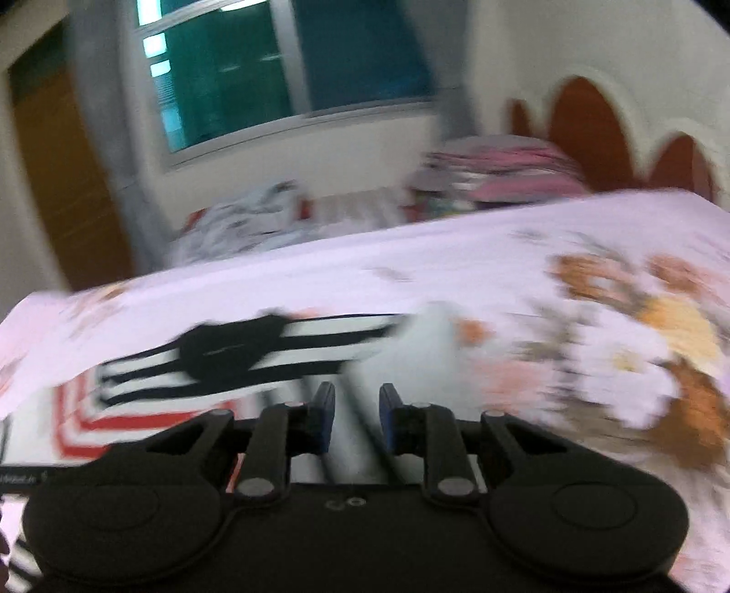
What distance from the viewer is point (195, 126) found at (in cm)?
159.2

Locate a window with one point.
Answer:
[297, 59]

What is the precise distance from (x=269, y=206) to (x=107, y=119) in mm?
1184

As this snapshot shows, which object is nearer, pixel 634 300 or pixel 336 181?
pixel 634 300

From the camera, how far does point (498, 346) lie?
30.8cm

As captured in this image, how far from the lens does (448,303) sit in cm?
37.6

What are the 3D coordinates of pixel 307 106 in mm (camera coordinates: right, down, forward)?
(-284, -1148, 1635)

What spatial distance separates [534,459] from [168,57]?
7.446 ft

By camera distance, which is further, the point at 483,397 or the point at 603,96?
the point at 603,96

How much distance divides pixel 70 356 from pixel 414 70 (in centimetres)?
201.4

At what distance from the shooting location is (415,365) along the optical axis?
295 millimetres

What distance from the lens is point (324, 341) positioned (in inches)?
13.72

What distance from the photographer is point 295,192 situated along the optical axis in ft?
4.851

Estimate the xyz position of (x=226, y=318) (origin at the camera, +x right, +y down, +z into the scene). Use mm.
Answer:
(-171, 8, 417)

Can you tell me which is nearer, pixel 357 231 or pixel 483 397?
pixel 483 397

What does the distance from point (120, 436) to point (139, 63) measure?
215.8cm

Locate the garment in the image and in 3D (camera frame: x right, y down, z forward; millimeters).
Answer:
[361, 402], at (2, 74, 273)

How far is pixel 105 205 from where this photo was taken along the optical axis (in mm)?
1653

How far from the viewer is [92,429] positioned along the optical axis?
0.904ft
